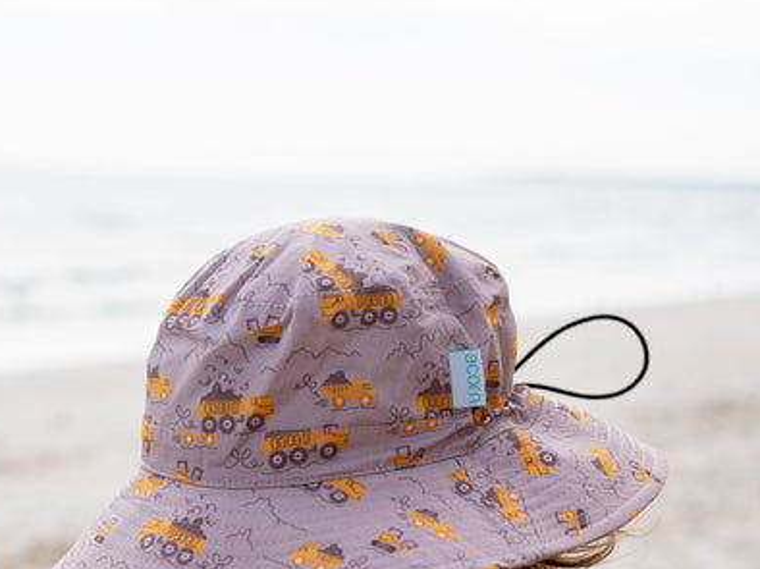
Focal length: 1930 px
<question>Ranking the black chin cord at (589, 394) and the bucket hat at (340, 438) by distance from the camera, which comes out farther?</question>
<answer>the black chin cord</answer>
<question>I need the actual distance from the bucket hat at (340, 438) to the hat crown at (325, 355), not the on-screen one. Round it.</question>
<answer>about 4 cm</answer>
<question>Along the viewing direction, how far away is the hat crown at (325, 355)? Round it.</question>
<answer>about 89 cm</answer>
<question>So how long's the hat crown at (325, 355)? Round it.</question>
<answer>about 17 cm</answer>
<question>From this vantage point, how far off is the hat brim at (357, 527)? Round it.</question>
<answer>about 88 cm</answer>
